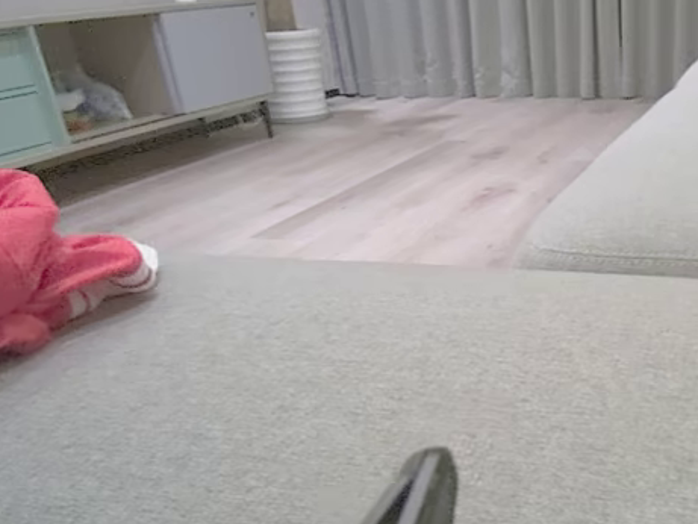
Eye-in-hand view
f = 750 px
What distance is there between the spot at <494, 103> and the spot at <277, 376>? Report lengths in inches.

142.2 inches

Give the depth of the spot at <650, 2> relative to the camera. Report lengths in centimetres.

347.5 centimetres

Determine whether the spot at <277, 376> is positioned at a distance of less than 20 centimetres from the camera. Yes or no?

no

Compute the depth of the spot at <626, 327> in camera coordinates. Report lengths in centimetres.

36.6 centimetres

